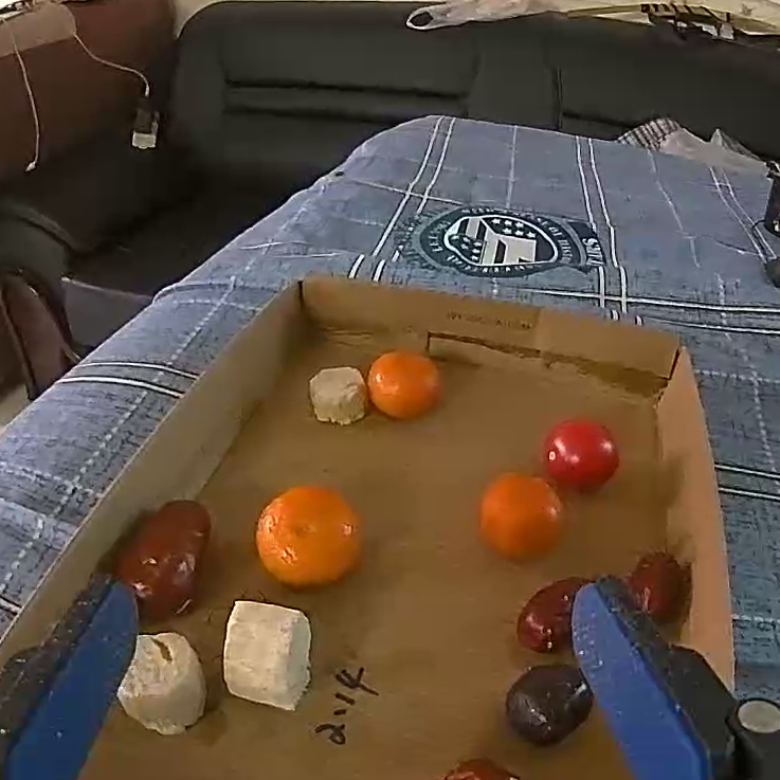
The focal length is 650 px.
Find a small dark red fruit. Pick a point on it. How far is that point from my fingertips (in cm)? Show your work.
Where the fingertips would meet: at (354, 573), depth: about 13.1 cm
Small dark red fruit: at (579, 453), depth: about 25.1 cm
Ahead = object depth - fingertip depth = 25.1 - 13.1 = 12.0 cm
Right of the fingertips: about 9.0 cm
Down from the fingertips: about -1.5 cm
Straight-line distance = sqrt(ahead^2 + right^2 + down^2) = sqrt(12.0^2 + 9.0^2 + (-1.5)^2) = 15.1 cm
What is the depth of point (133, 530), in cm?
22.4
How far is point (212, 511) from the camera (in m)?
0.255
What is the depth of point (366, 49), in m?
1.324
